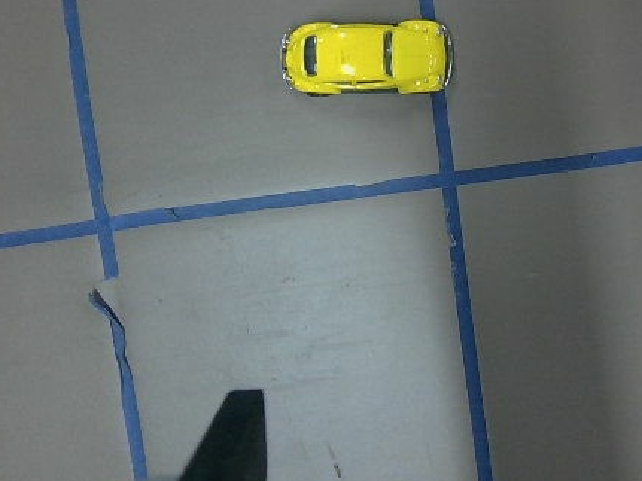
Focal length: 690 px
Q1. Please tell me how far I should go up or down in the tool frame to center on the yellow beetle car at [328, 58].
A: down by 92mm
B: up by 92mm
A1. B: up by 92mm

Q2. Looking at the image, does the yellow beetle car at [328, 58] sit to the right of the end effector?
A: No
B: Yes
A2. A: No

Q3. What's the forward offset of the yellow beetle car at [328, 58] from the fingertips along the tool axis?
A: 139mm
B: 299mm
C: 204mm
A3. B: 299mm

